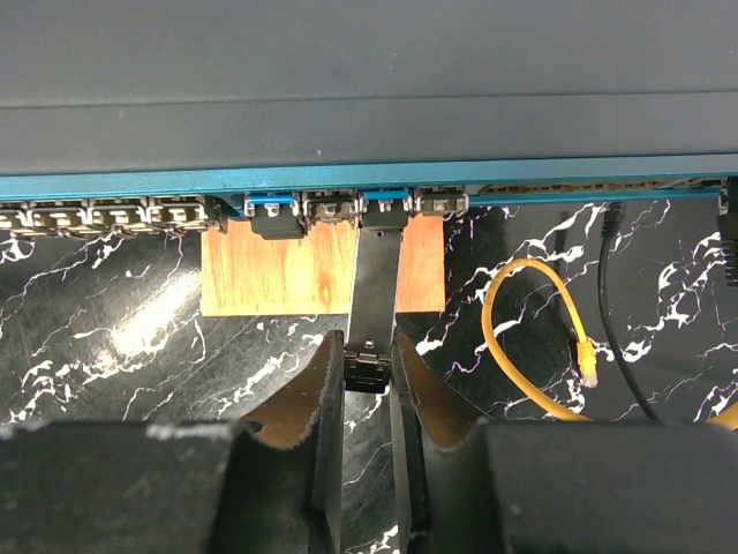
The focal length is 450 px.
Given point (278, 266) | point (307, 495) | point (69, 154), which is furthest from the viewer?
point (278, 266)

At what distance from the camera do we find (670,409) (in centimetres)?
41.4

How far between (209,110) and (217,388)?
365 millimetres

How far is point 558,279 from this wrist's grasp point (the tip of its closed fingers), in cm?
26.6

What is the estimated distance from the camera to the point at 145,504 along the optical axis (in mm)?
31

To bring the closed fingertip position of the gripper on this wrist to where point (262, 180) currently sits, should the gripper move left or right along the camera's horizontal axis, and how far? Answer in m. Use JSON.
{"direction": "left", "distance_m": 0.024}

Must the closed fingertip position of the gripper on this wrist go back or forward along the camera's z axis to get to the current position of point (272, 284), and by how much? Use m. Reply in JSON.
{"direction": "forward", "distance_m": 0.263}

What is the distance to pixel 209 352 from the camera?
0.425 meters

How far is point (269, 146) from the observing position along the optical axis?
4.16 inches

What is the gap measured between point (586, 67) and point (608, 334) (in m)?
0.361

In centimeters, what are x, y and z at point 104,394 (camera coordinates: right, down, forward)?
(-25.7, 10.7, 42.6)

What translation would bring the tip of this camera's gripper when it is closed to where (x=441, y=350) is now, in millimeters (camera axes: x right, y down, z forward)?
(64, 44, 271)

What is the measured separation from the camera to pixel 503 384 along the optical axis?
0.418 meters

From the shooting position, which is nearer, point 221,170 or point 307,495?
point 307,495

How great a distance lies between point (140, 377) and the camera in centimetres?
42.6

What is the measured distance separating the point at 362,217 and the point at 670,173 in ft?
0.257

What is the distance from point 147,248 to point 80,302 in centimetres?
8.3

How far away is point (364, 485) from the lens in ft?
1.372

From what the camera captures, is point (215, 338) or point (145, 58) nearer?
point (145, 58)

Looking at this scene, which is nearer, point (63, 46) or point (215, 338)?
point (63, 46)

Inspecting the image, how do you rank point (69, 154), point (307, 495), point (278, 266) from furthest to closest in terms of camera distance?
point (278, 266) > point (69, 154) > point (307, 495)

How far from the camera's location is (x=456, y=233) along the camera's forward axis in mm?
422

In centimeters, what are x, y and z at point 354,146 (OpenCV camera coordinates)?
(-0.5, -3.2, 10.7)

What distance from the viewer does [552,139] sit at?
11.0cm

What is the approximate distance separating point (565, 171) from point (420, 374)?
6.1 centimetres

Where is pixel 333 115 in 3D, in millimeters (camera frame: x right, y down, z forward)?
(-9, -39, 107)

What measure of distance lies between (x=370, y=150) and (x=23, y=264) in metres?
0.468
